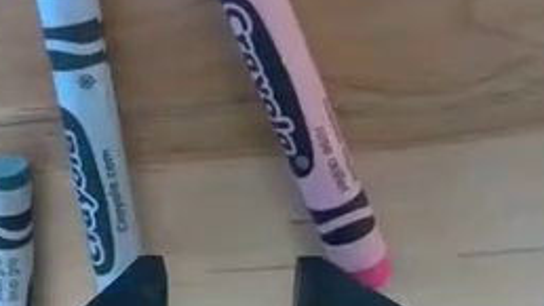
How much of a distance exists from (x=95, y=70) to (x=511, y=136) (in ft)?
0.20

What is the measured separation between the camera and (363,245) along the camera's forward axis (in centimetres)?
10.5

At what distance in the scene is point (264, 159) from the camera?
0.353 feet

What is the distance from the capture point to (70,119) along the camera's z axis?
0.323 feet

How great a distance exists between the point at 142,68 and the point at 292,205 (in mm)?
32

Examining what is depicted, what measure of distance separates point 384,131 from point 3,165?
0.199ft

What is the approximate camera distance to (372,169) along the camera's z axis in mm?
108

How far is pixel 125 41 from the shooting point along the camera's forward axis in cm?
10.1

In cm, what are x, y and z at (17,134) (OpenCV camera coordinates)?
(-4.2, -0.3, 10.8)

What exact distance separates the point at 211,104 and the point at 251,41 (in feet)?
0.05

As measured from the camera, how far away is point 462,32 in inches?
3.90

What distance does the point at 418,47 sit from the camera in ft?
0.33

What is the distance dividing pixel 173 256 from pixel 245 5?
0.152ft

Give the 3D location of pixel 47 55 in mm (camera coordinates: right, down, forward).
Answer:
(-35, -15, 102)

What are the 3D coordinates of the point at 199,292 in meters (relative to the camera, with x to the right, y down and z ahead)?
(-0.013, 0.024, 0.119)

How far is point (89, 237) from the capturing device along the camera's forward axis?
10.6 cm

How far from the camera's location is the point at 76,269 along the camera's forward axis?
0.12 metres
